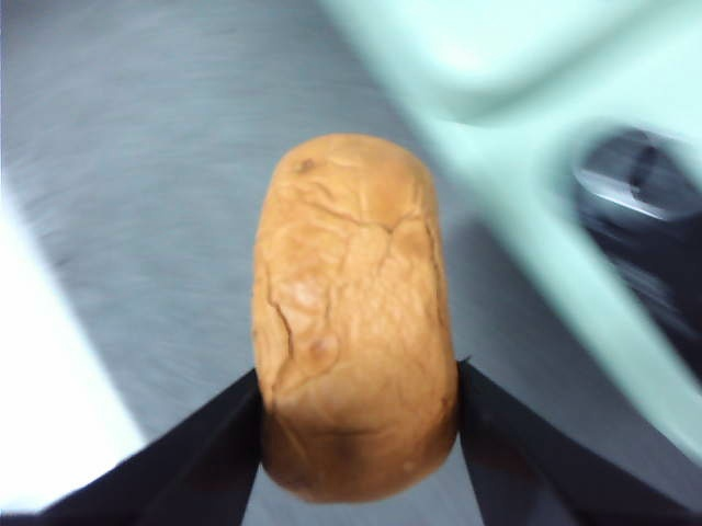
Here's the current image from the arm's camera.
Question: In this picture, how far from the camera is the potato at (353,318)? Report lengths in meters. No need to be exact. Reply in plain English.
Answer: The potato at (353,318) appears at a camera distance of 0.10 m.

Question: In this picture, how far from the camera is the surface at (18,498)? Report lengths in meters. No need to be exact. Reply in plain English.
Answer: The surface at (18,498) appears at a camera distance of 0.26 m.

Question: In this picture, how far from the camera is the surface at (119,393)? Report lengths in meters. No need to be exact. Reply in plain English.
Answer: The surface at (119,393) appears at a camera distance of 0.26 m.

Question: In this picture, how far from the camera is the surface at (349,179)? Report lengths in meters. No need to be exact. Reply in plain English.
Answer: The surface at (349,179) appears at a camera distance of 0.11 m.

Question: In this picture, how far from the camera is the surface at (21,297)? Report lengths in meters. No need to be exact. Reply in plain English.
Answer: The surface at (21,297) appears at a camera distance of 0.28 m.

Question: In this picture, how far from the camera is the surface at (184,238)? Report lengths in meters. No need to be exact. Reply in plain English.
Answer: The surface at (184,238) appears at a camera distance of 0.27 m.

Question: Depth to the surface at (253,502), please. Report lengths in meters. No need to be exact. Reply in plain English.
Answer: The distance between the lens and the surface at (253,502) is 0.25 m.

